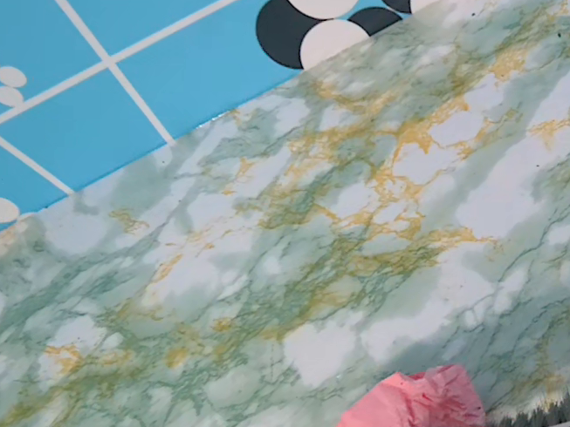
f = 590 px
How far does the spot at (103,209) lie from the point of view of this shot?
The spot at (103,209) sits about 0.54 m away.
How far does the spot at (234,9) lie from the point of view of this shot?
The spot at (234,9) sits about 0.48 m away.
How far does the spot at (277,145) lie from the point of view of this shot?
The spot at (277,145) sits about 0.48 m away.
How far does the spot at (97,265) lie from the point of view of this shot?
The spot at (97,265) sits about 0.51 m away.
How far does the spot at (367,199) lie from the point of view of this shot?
The spot at (367,199) sits about 0.41 m away.
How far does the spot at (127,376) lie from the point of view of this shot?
The spot at (127,376) sits about 0.45 m away.
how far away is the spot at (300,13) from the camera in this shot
The camera is 0.48 m from the spot at (300,13).
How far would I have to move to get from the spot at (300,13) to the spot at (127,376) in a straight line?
Best guess: 0.26 m.
